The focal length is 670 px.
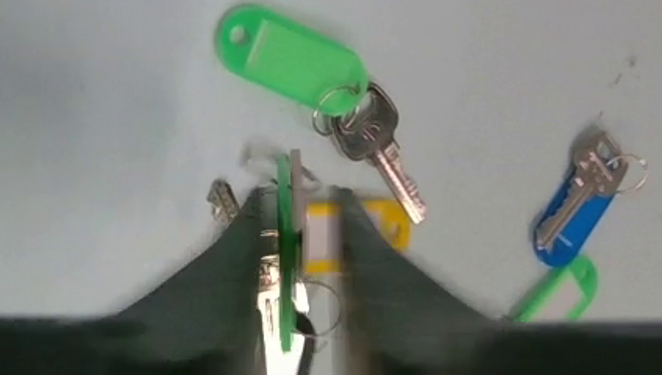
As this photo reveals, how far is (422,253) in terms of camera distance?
24.2cm

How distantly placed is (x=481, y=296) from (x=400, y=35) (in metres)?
0.102

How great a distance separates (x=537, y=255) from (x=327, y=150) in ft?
0.332

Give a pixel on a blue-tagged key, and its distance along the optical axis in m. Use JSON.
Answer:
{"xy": [573, 205], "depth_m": 0.265}

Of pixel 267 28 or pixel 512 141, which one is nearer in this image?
pixel 267 28

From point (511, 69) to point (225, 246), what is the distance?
16.9 centimetres

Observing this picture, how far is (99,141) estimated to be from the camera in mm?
187

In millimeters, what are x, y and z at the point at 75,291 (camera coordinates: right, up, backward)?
(-72, -29, -191)

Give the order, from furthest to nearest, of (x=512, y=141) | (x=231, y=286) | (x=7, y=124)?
(x=512, y=141), (x=7, y=124), (x=231, y=286)

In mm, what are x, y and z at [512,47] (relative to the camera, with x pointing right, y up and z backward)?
(66, 51, -244)

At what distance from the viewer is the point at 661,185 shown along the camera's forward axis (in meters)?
0.290

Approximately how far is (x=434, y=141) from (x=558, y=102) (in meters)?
0.057

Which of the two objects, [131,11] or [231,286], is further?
[131,11]

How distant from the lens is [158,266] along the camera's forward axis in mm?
200

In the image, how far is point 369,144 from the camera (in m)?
0.223

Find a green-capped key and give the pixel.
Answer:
(284, 263)

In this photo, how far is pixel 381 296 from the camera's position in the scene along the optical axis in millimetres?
89

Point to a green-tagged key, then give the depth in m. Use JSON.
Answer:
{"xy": [291, 57], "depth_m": 0.205}

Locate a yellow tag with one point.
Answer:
[384, 219]

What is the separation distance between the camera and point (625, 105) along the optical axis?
0.274 metres

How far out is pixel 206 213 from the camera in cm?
20.4
